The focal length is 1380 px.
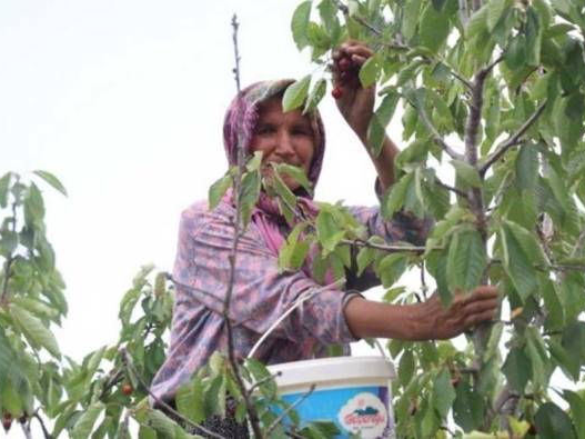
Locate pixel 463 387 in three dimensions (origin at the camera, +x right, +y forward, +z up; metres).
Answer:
(0.37, 2.97, -0.36)

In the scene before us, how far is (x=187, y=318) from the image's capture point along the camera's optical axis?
3.24m

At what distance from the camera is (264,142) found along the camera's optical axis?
3.39 m

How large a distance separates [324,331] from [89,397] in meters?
1.71

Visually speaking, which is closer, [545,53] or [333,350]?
[545,53]

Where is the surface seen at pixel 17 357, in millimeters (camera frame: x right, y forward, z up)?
(-528, 2645, -264)

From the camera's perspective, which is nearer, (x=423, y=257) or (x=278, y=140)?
(x=423, y=257)

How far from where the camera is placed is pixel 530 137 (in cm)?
302

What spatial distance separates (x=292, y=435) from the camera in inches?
104

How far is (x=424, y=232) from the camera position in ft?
11.0

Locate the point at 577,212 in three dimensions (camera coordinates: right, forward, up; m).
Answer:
(0.64, 3.10, 0.01)

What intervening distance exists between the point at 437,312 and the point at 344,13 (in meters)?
0.81

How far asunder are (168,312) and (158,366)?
0.18m

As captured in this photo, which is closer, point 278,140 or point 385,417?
point 385,417

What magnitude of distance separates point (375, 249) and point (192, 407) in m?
0.65

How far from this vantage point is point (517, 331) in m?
2.85

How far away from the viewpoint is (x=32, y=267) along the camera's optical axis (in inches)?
115

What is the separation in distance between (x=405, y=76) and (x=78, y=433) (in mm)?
1007

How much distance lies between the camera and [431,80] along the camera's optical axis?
340 cm

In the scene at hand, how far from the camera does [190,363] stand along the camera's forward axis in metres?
3.15

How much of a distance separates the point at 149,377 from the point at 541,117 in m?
2.10
